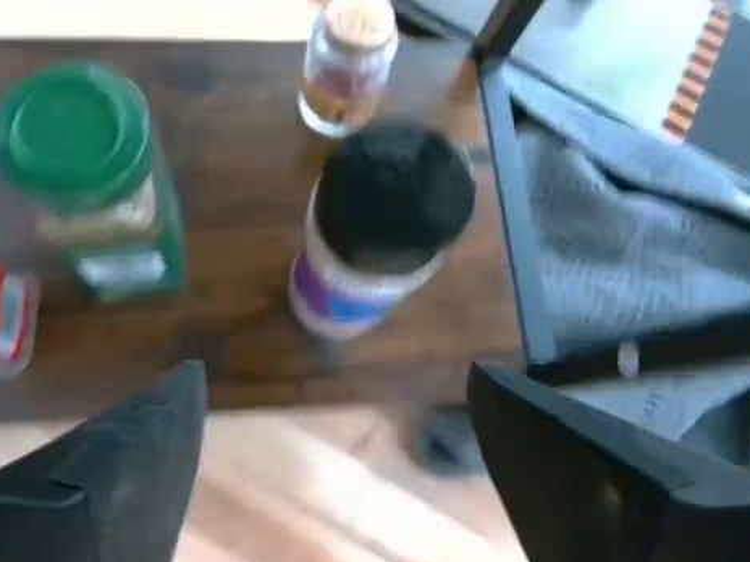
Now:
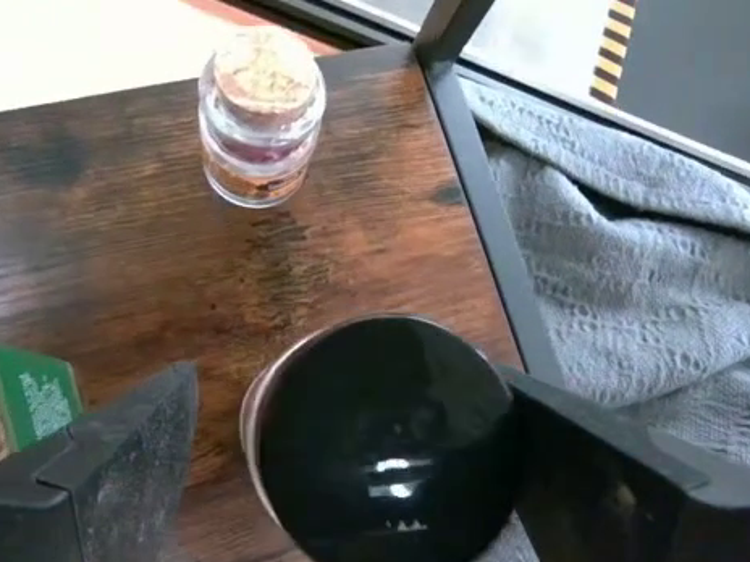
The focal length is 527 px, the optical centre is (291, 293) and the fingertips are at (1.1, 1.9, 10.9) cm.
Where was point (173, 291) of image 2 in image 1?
[261, 180]
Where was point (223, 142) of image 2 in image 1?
[320, 65]
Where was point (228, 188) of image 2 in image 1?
[314, 110]
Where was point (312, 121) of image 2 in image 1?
[385, 61]
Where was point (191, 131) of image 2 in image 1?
[296, 74]
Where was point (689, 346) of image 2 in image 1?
[667, 293]
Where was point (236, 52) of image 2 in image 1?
out of view
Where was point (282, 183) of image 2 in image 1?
[354, 110]
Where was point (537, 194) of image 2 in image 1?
[557, 165]
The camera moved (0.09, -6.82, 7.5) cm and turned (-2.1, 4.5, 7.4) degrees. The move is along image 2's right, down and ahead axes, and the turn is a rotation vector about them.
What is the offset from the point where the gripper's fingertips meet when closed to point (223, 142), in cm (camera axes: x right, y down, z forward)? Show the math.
In image 1: (320, 65)
Lens distortion: small
Without the rotation = (320, 65) rotated by (2.1, -4.5, -7.4) degrees = (247, 42)
Shift in y = 42 - 142 = -100 px
Pixels from centre = 42 - 293 = -251 px
Depth = (focal length * move down - pixels from centre * move ahead) / shift = (527 * (-6.82) - (-251) * 7.5) / (-100) = (-3594.14 - (-1882.5)) / (-100) = -1711.64 / (-100) = 17.1 cm
Right of the camera = (x - centre x) * depth / focal length = (223 - 291) * 17.1 / 527 = -2.2 cm
Down from the camera = (y - centre y) * depth / focal length = (142 - 293) * 17.1 / 527 = -4.9 cm
From the fingertips = (right, down, depth) - fingertips = (-2.2, -4.9, 17.1) - (1.1, 1.9, 10.9) = (-3.3, -6.8, 6.2) cm
Would closing now pinch that exact spot? no
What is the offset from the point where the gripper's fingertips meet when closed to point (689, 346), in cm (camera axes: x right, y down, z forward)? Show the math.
In image 1: (667, 293)
Lens distortion: small
Without the rotation = (667, 293) rotated by (2.1, -4.5, -7.4) degrees = (604, 231)
Shift in y = 231 - 346 = -115 px
Pixels from centre = 231 - 293 = -62 px
Depth = (focal length * move down - pixels from centre * move ahead) / shift = (527 * (-6.82) - (-62) * 7.5) / (-115) = (-3594.14 - (-465)) / (-115) = -3129.14 / (-115) = 27.2 cm
Right of the camera ≈ 20.8 cm
Down from the camera ≈ 2.7 cm
From the fingertips = (right, down, depth) - fingertips = (20.8, 2.7, 27.2) - (1.1, 1.9, 10.9) = (19.7, 0.8, 16.3) cm
Would closing now pinch that exact spot? no
